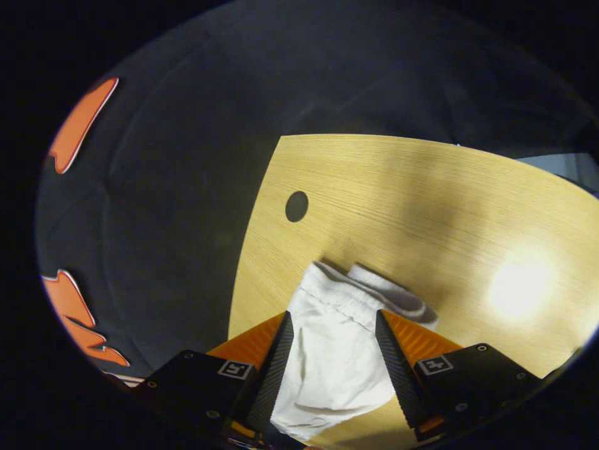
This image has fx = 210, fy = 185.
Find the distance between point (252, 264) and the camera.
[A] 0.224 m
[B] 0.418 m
[B]
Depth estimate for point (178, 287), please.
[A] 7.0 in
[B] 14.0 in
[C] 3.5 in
[B]
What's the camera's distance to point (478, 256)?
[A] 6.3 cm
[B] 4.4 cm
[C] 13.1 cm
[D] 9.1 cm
[C]
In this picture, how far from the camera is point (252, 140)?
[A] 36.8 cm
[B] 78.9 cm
[A]
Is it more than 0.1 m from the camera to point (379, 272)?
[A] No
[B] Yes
[B]
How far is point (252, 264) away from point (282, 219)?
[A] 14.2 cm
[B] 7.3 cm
[A]
